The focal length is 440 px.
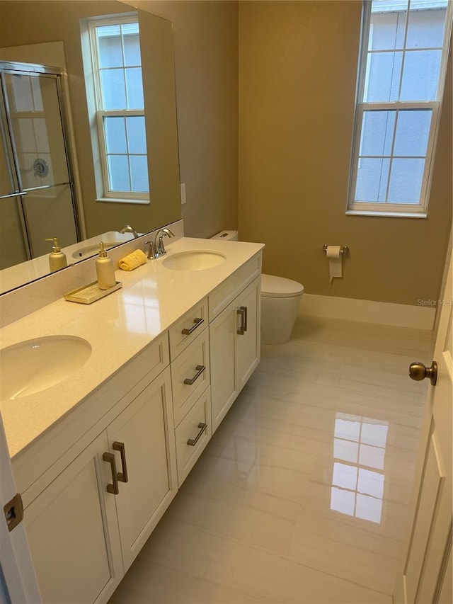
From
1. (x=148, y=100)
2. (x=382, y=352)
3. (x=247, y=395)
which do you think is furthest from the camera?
(x=382, y=352)

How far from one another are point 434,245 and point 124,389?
279cm

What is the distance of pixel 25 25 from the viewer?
1.48 meters

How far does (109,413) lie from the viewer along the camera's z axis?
124cm

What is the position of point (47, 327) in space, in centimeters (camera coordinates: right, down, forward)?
(-60, 9, 149)

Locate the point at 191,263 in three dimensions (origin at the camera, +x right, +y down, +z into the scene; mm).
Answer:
(-192, -214, 2432)

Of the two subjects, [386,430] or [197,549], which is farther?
[386,430]

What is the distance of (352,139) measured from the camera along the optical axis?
327 cm

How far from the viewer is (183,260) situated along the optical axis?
241 centimetres

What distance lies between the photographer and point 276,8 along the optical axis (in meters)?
3.13

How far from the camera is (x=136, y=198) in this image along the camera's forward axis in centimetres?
225

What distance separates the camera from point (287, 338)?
329 centimetres

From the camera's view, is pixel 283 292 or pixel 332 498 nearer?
pixel 332 498

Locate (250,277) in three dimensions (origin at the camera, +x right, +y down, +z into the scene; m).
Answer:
(0.13, -0.13, 2.38)

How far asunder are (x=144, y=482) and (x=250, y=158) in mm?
2766

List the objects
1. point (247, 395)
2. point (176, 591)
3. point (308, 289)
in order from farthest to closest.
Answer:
point (308, 289), point (247, 395), point (176, 591)

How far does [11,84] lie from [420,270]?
2.96 metres

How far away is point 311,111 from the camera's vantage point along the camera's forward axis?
3281mm

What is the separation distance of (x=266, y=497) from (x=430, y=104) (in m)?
2.77

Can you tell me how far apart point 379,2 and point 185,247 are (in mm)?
2169

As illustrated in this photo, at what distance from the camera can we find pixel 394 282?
3484 mm

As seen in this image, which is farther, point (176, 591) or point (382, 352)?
point (382, 352)

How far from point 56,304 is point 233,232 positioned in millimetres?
1941
